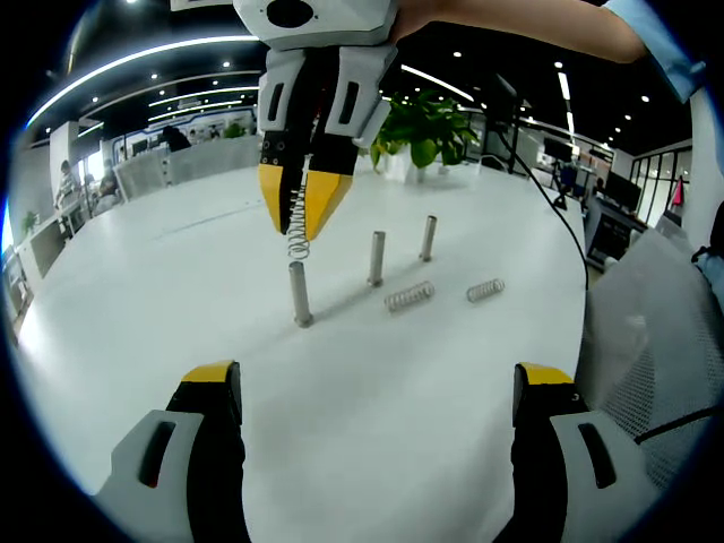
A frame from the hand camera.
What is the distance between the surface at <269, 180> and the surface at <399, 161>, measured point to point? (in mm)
It comes to 623mm.

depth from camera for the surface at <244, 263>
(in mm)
The depth is 276mm.

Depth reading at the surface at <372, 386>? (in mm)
Approximately 154mm.

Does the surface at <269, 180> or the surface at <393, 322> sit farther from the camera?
It's the surface at <393, 322>.

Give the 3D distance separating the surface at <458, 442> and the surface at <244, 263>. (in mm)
Estimated: 295mm.

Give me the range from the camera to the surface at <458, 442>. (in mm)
It's about 115mm away.

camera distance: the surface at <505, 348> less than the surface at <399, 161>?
Yes.

